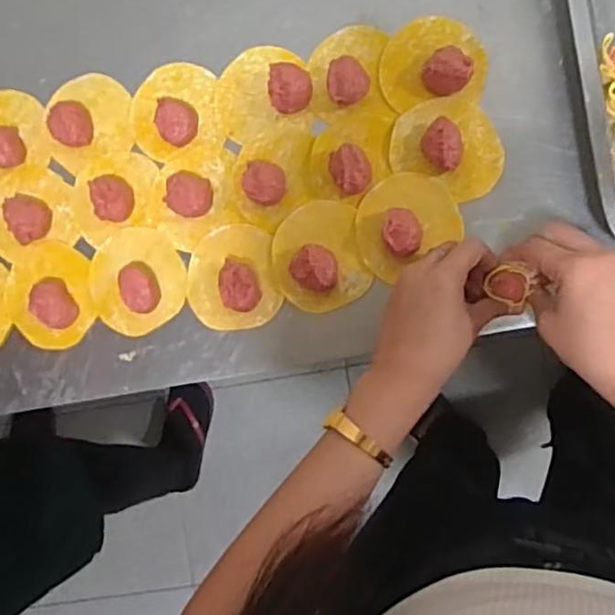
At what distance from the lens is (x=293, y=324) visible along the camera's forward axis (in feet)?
1.705

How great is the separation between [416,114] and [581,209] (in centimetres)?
14.7

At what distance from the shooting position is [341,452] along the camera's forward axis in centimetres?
40.3

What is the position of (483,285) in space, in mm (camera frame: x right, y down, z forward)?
(130, -16, 457)

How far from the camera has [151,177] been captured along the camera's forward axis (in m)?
0.534

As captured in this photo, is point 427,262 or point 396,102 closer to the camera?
point 427,262

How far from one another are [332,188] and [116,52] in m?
0.223

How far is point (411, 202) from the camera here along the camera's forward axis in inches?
19.24

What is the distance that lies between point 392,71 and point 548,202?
6.27 inches

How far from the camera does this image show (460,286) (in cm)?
42.4

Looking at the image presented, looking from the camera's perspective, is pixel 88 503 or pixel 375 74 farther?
pixel 88 503

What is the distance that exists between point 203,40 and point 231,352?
26.1 cm

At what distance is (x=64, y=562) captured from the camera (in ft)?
2.534

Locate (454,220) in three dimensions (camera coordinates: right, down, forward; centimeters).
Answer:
(11.5, -6.8, 48.4)

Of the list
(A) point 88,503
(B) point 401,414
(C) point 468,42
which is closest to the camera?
(B) point 401,414

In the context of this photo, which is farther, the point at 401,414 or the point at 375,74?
the point at 375,74

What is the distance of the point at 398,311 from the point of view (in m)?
0.436

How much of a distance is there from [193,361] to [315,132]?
209 mm

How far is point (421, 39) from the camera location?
49.0cm

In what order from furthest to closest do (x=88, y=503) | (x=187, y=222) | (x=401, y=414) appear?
(x=88, y=503), (x=187, y=222), (x=401, y=414)

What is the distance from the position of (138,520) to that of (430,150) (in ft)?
4.267

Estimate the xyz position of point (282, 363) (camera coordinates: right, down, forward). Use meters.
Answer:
(-0.019, 0.045, 0.518)

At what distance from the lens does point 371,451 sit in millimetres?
405
